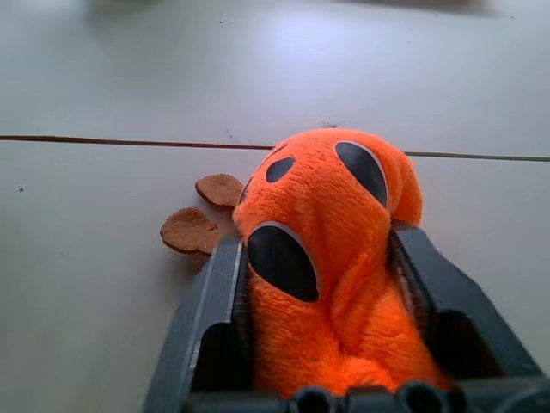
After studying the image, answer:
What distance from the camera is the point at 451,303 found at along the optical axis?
6.3cm

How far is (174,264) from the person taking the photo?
0.105 m

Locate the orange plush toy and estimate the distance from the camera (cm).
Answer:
(331, 249), 7.8 cm

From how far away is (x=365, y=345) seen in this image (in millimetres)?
68

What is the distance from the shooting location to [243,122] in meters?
0.151

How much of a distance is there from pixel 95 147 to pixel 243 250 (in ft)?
0.300

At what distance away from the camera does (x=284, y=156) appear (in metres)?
0.090

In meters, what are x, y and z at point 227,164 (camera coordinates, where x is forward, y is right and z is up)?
(0.134, -0.017, 0.017)

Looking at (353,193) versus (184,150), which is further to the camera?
(184,150)

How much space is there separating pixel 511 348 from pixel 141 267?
3.69 inches

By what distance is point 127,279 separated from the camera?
0.331ft

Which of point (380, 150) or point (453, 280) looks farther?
point (380, 150)

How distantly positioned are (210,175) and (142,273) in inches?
1.74

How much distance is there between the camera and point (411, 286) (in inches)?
2.74

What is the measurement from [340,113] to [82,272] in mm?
126

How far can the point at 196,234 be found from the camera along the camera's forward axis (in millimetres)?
106

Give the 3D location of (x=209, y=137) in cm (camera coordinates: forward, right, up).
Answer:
(14.3, -2.6, 3.0)
